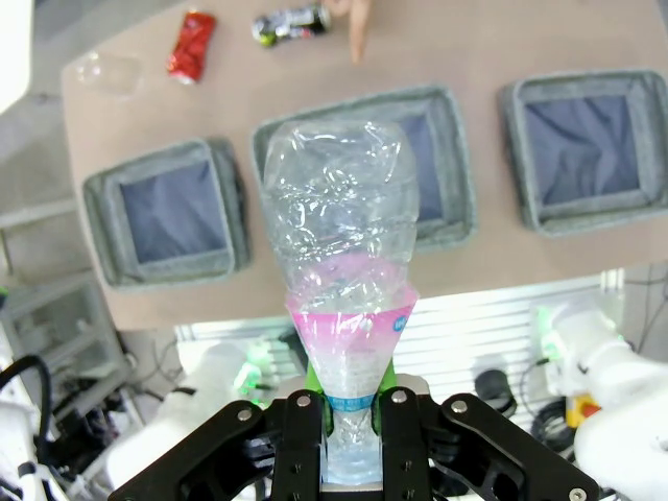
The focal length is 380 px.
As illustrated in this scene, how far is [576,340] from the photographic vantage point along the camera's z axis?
2.034ft

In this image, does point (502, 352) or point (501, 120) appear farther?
point (502, 352)

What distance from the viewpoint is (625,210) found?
1.564ft

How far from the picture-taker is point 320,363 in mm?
112

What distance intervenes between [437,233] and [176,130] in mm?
469

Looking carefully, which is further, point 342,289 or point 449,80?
point 449,80

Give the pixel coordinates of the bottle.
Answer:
[340,209]

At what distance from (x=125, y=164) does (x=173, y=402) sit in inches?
17.72

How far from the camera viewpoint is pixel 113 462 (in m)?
0.534

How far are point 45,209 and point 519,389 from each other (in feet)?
6.428

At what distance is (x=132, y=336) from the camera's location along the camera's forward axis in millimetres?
1876

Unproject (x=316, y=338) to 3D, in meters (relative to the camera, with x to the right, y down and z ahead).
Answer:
(-0.005, 0.023, 0.109)

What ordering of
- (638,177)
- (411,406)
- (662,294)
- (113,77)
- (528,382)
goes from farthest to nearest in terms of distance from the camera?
1. (662,294)
2. (528,382)
3. (113,77)
4. (638,177)
5. (411,406)

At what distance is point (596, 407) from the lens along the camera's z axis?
66.6cm

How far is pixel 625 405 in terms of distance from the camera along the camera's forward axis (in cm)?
39.5

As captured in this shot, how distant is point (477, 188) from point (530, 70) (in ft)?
0.696

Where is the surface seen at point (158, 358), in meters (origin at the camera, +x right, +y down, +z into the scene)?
(-0.945, 0.533, 1.883)

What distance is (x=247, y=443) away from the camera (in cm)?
9.8
